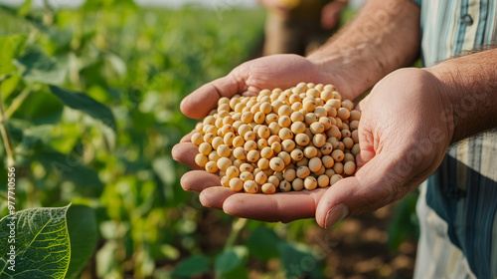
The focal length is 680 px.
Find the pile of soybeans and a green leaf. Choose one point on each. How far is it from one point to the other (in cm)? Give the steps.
Pile of soybeans: at (280, 139), depth ≈ 51.9 cm
Green leaf: at (85, 106), depth ≈ 51.8 cm
Offset across the image ≈ 15.0 cm
Depth offset = 51.9 - 51.8 = 0.1 cm
Straight-line distance = √(offset across the image² + depth offset²) = √(15.0² + 0.1²) = 15.0 cm
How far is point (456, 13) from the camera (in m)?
0.505
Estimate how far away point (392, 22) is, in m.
0.575
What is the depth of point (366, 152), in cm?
48.1
